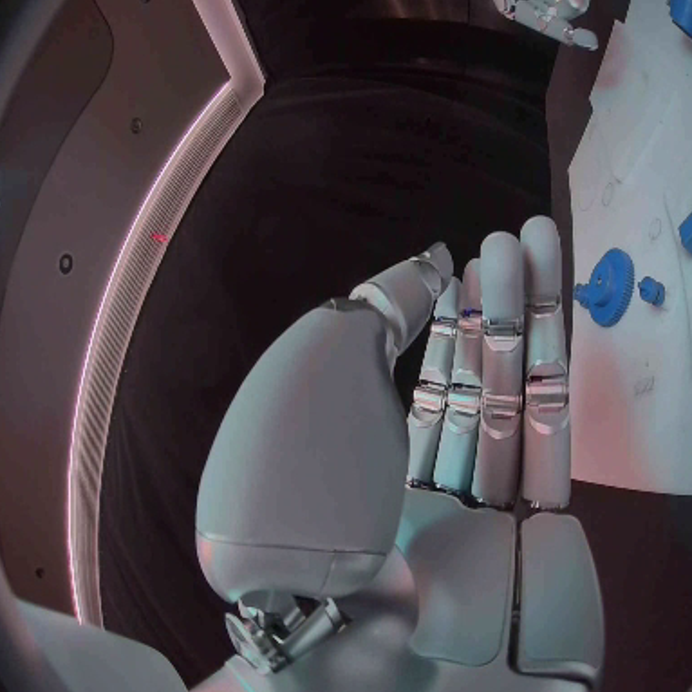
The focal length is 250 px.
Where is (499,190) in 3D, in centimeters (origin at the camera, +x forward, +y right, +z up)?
(59.4, 46.3, 39.2)

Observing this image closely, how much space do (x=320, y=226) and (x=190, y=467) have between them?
2.846ft

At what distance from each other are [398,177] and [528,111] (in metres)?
0.644

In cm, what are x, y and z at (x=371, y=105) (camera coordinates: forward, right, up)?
(91.0, 8.3, 88.5)

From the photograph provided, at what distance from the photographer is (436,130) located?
2.426 ft

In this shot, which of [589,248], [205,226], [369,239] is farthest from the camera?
[205,226]

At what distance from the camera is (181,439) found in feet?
2.799

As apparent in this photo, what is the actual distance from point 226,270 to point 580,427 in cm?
112.1

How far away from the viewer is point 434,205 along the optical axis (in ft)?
2.179

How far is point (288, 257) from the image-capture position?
2.726ft

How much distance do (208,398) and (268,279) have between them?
41.6 cm

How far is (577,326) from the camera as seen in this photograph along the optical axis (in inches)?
7.47

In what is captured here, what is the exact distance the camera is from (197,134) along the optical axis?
1.269 metres

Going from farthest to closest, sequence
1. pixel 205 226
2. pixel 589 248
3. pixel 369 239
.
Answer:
pixel 205 226 → pixel 369 239 → pixel 589 248

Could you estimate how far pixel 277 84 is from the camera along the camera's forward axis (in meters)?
1.386

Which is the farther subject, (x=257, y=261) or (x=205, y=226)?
(x=205, y=226)

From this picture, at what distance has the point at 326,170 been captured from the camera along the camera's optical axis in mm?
878

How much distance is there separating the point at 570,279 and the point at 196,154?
1918 mm

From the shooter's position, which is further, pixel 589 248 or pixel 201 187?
pixel 201 187

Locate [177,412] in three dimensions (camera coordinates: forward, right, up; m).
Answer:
(0.889, -0.708, -0.220)

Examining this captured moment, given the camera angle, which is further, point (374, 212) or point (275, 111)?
point (275, 111)

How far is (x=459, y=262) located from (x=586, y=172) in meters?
0.410

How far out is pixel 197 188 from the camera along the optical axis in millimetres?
1306
